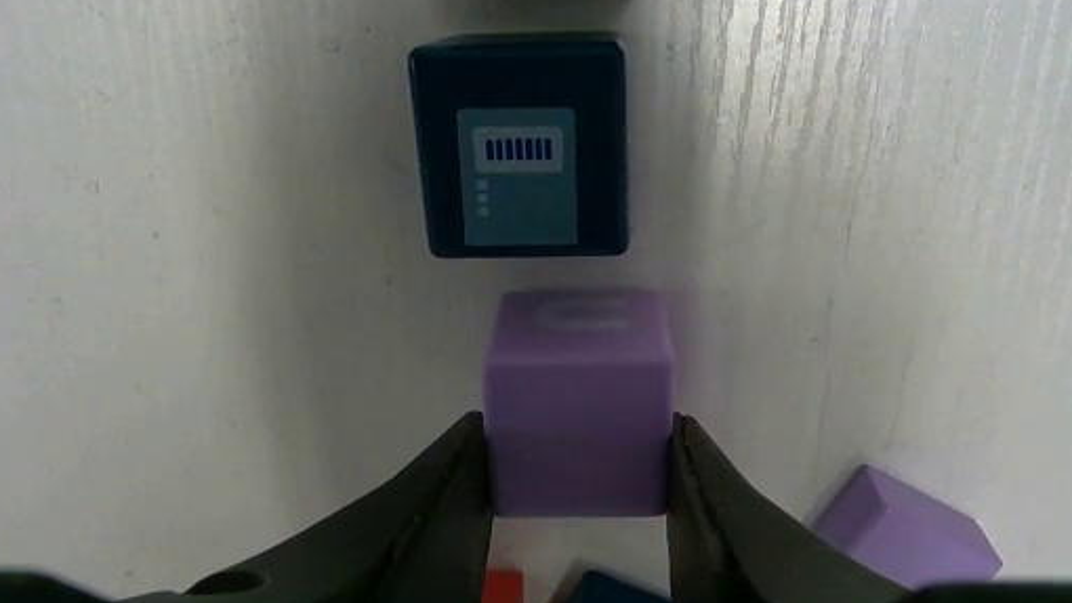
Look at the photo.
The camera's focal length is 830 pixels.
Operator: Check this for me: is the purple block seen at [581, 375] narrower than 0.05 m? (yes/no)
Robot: Yes.
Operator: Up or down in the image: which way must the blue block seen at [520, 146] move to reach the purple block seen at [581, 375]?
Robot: down
